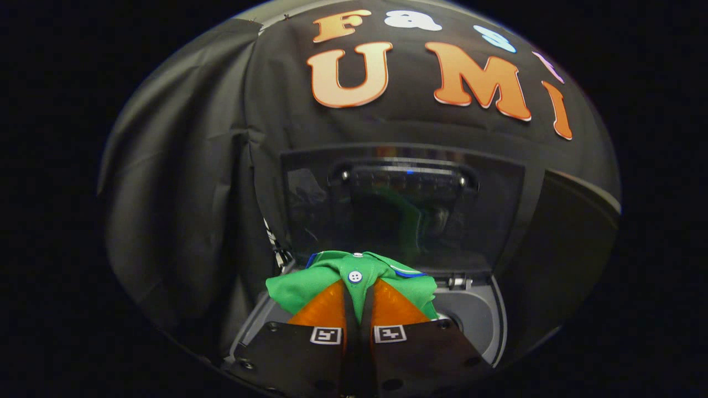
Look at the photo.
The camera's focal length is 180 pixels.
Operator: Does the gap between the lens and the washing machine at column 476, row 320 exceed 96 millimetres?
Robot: yes
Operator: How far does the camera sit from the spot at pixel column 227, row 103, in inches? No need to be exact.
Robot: Its depth is about 18 inches.
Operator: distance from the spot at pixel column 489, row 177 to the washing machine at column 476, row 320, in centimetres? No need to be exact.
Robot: About 26 centimetres, straight-line.
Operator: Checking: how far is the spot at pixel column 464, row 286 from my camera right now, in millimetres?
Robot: I'd say 238 millimetres.
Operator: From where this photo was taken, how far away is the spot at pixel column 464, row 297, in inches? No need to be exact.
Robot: The spot at pixel column 464, row 297 sits about 9 inches away.
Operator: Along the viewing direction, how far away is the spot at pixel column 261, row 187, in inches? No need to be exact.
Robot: Close to 27 inches.
